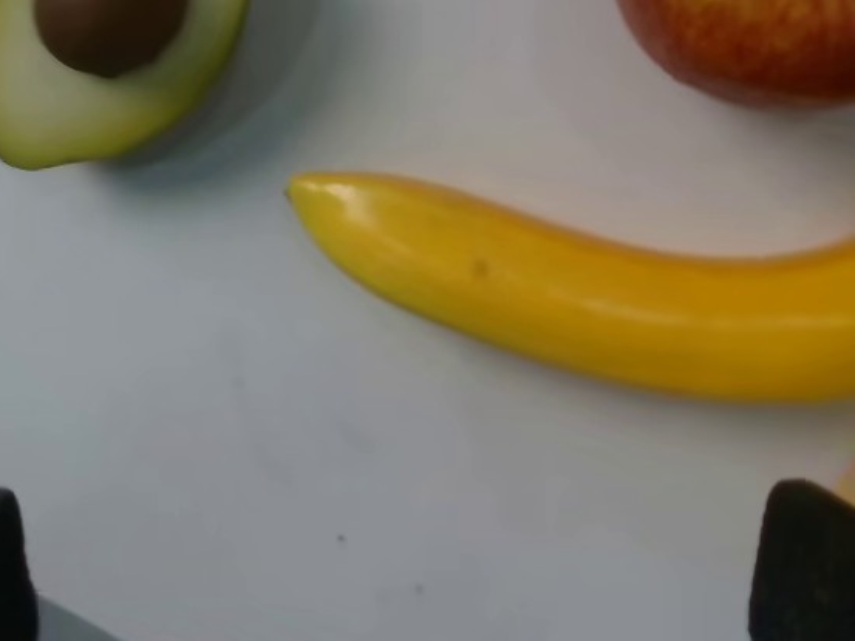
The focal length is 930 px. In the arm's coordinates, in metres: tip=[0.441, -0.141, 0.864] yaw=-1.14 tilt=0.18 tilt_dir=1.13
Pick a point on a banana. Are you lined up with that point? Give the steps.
Banana: pixel (562, 288)
Going straight down, the gripper lands at: (427, 290)
Gap right in the image ≈ 0.032 m
Gap up in the image ≈ 0.002 m
Image right, in the arm's axes = (cos(yaw), sin(yaw)) = (cos(-1.14), sin(-1.14)) = (0.418, -0.909)
Image up, in the arm's axes = (-sin(yaw), cos(yaw)) = (0.909, 0.418)
Move = gap right × image right + gap up × image up = 0.032 × (0.418, -0.909) + 0.002 × (0.909, 0.418) = (0.015, -0.028) m
Goal = tip + move = (0.441, -0.141) + (0.015, -0.028) = (0.456, -0.169) m
Distance to move = √(0.015² + (-0.028)²) = 0.032 m
Lined up (within 0.02 m)? 0.032 ≥ 0.02, so no
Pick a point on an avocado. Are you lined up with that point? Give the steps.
Avocado: pixel (99, 25)
Going straight down, the gripper lands at: (427, 290)
Gap right in the image ≈ -0.075 m
Gap up in the image ≈ 0.062 m
Image right, in the arm's axes = (cos(yaw), sin(yaw)) = (cos(-1.14), sin(-1.14)) = (0.418, -0.909)
Image up, in the arm's axes = (-sin(yaw), cos(yaw)) = (0.909, 0.418)
Move = gap right × image right + gap up × image up = -0.075 × (0.418, -0.909) + 0.062 × (0.909, 0.418) = (0.025, 0.094) m
Goal = tip + move = (0.441, -0.141) + (0.025, 0.094) = (0.466, -0.047) m
Distance to move = √(0.025² + 0.094²) = 0.097 m
Lined up (within 0.02 m)? 0.097 ≥ 0.02, so no
